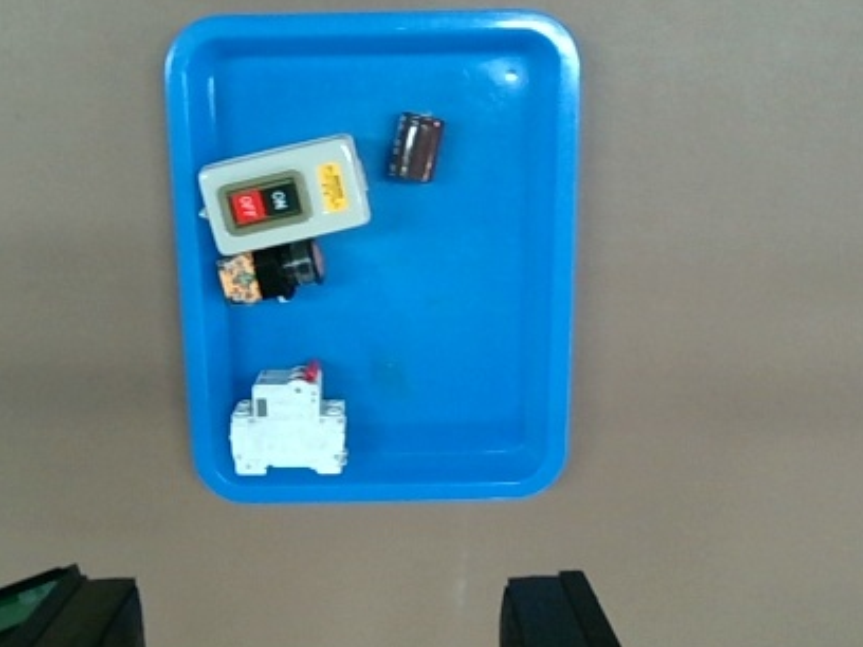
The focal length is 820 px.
Input: Does the blue tray measure less than 12 cm from side to side? (yes/no)
Output: no
Input: Tell me how far into the scene the blue tray sits, measured from the camera.
Output: ~58.7 cm
